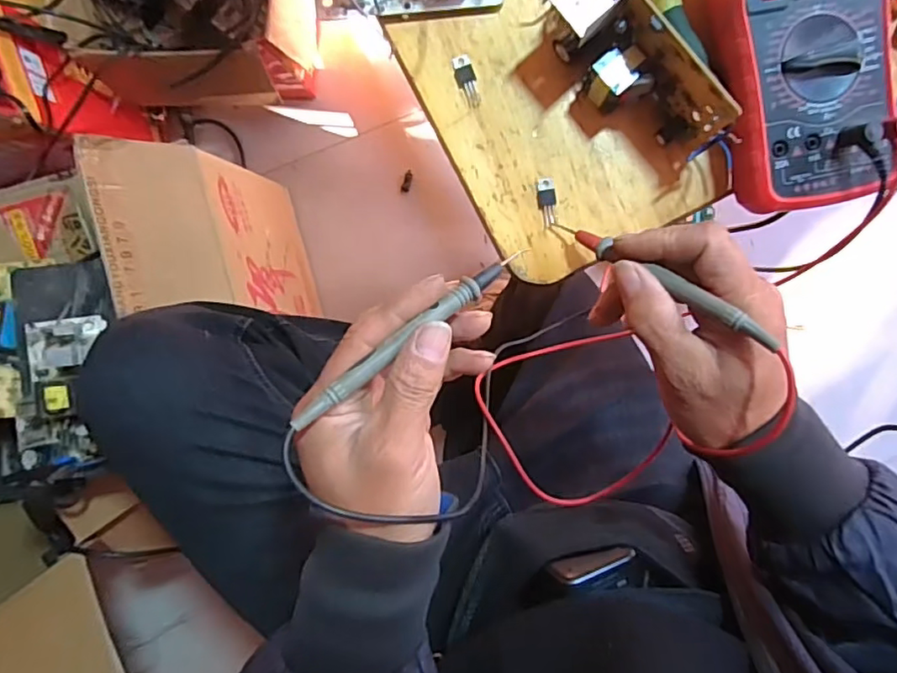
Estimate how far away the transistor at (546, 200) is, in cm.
34.7
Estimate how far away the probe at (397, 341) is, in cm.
28.4
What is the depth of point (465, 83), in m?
0.341
